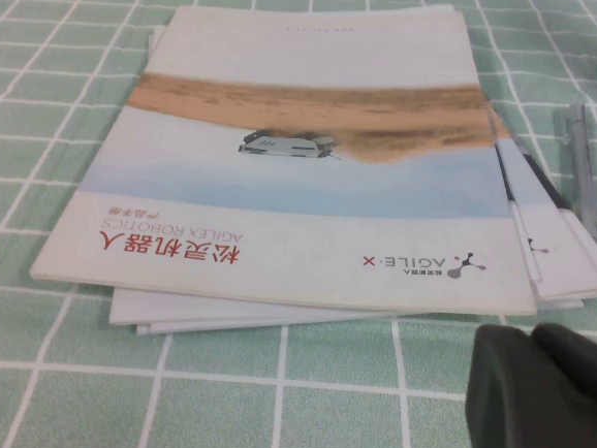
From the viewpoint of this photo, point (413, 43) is nineteen inches away.
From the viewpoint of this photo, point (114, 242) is thirteen inches away.
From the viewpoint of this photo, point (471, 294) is eleven inches away.
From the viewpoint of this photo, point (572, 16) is twenty-one inches away.
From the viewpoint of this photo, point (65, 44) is twenty inches away.
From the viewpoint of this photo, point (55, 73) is nineteen inches away.
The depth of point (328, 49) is nineteen inches.
